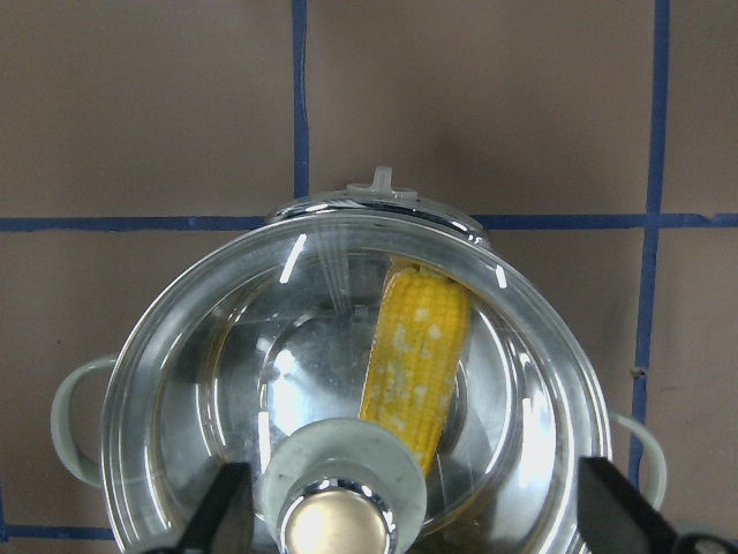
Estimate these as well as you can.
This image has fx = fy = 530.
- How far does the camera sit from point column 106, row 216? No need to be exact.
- 385 millimetres
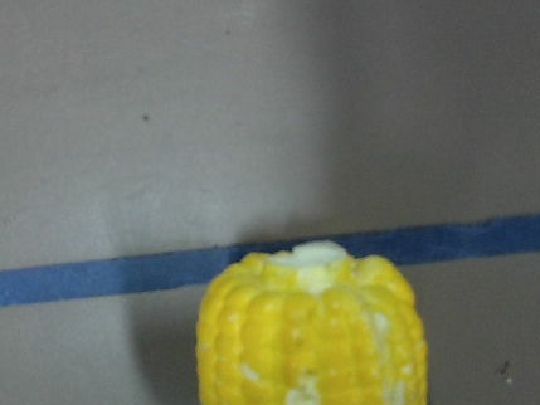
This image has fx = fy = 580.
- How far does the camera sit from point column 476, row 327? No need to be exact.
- 159 millimetres
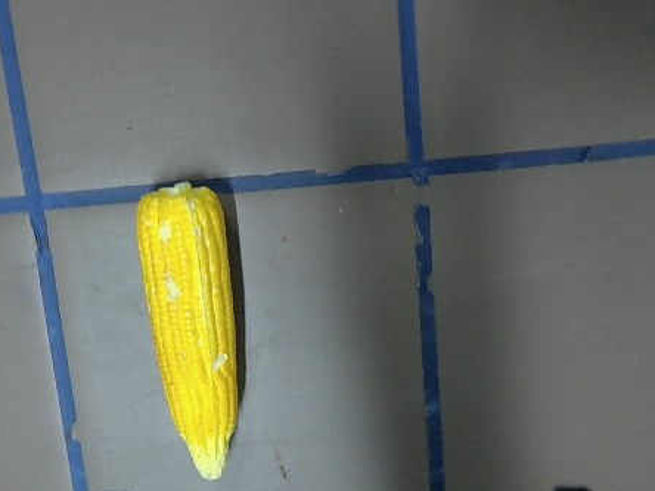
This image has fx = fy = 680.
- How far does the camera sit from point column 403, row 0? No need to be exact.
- 394 millimetres
